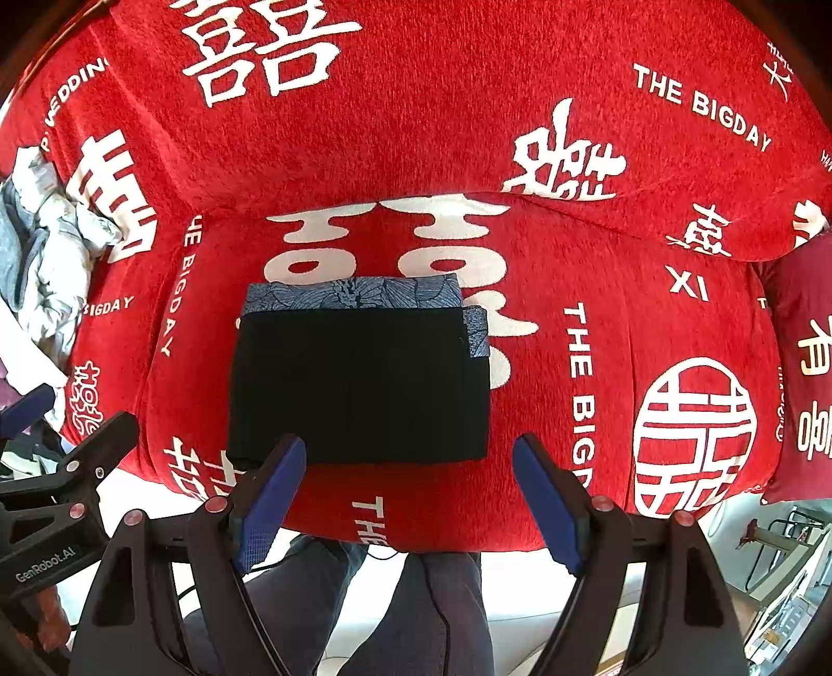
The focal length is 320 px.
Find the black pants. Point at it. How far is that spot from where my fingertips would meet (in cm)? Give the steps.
Where the fingertips would meet: pixel (411, 442), depth ≈ 12.9 cm
Black pants: pixel (362, 385), depth ≈ 32.3 cm
Forward = object depth − fingertip depth = 32.3 − 12.9 = 19.4 cm
Right of the fingertips ≈ -4.8 cm
Down from the fingertips ≈ -0.5 cm
Straight-line distance = √(forward² + right² + down²) = √(19.4² + (-4.8)² + (-0.5)²) = 20.0 cm
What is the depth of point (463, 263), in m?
0.41
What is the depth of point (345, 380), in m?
0.32
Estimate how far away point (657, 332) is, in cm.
39.5
